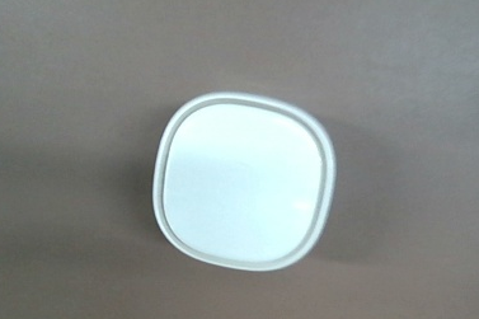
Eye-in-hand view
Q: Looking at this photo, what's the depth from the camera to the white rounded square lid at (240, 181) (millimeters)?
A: 360 millimeters
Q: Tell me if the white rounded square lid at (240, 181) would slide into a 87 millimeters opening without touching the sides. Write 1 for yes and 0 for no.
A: 0
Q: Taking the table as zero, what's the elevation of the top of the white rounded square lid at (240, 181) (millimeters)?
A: 131 millimeters
